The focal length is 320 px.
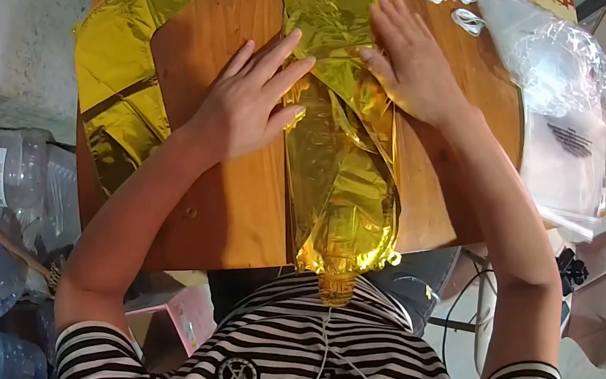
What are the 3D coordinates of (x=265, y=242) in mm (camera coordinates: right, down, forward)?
(-42, 60, 348)

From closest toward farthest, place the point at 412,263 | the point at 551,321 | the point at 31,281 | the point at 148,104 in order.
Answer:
the point at 551,321
the point at 148,104
the point at 412,263
the point at 31,281

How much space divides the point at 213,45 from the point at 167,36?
0.230ft

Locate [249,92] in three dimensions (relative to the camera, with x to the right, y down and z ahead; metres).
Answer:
(-0.054, -0.099, 0.309)

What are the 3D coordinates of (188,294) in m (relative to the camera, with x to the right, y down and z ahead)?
(-0.354, 0.325, 0.891)

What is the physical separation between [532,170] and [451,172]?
0.129 m

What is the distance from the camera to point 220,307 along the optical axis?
21.22 inches

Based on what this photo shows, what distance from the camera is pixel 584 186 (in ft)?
1.120

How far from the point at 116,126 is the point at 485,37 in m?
0.513

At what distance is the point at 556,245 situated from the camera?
2.175ft

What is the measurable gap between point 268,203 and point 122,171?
7.54 inches

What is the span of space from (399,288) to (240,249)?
324mm

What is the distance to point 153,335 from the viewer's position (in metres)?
0.975

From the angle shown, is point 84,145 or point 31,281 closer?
point 84,145

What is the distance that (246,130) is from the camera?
311mm

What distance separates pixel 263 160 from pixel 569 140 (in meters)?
0.450

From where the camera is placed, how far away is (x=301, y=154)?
350 mm

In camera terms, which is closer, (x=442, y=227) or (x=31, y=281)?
(x=442, y=227)

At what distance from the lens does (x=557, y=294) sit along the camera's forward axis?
0.242 metres

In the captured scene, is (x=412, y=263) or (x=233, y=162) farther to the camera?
(x=412, y=263)

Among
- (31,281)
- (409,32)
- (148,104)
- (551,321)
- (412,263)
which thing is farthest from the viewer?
(31,281)

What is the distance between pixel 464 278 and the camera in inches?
41.24

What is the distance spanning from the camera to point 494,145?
27.6 centimetres
